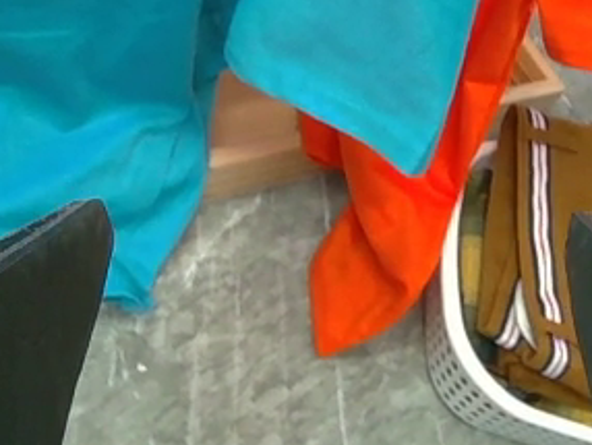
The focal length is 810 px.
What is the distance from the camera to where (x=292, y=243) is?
645 millimetres

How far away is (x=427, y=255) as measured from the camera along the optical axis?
56.8 centimetres

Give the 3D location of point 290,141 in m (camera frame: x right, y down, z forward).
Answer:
(-0.003, -0.063, 0.631)

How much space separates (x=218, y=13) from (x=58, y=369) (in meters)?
0.384

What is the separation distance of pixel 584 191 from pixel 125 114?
35.0cm

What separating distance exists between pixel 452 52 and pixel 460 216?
0.288m

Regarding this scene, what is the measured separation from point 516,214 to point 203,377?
253 millimetres

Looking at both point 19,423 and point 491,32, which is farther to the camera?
point 491,32

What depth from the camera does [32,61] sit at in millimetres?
485

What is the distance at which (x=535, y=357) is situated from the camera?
548mm

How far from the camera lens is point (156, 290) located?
1.924ft

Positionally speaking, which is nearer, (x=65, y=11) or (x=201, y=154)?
(x=65, y=11)

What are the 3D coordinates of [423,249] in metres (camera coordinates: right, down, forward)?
(0.090, 0.018, 0.570)

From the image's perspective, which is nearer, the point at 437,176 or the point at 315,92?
the point at 315,92

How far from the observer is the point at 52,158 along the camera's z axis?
0.525m

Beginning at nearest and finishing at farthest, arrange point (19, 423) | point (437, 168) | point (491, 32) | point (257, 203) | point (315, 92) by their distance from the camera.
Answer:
point (19, 423) → point (315, 92) → point (491, 32) → point (437, 168) → point (257, 203)

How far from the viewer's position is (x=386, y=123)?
0.382m

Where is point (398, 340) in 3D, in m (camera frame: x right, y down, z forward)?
(0.080, 0.089, 0.632)

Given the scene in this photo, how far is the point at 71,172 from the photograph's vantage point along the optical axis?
53.0 centimetres

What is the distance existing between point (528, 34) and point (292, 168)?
0.388 metres

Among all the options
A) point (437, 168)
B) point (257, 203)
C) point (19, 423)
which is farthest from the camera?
point (257, 203)

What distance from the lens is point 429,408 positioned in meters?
0.610

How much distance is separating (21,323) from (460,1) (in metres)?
0.265
